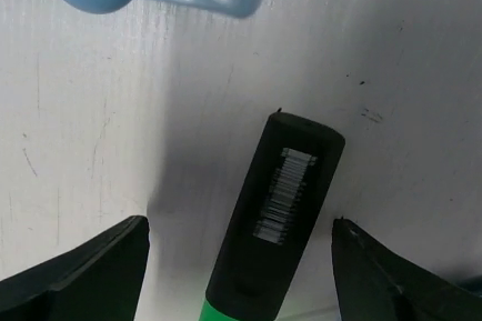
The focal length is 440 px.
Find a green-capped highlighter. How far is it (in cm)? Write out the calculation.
Location: (288, 180)
Edges: (227, 232), (299, 260)
Span in the image = √((299 − 227)² + (260 − 232)²) = 77 px
True span ≈ 2.5 cm
Depth = focal length × true span / span in the image = 440 × 2.5 / 77 = 14.3 cm
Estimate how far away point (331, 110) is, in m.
0.13
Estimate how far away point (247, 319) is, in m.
0.15
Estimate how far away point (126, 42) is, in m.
0.13
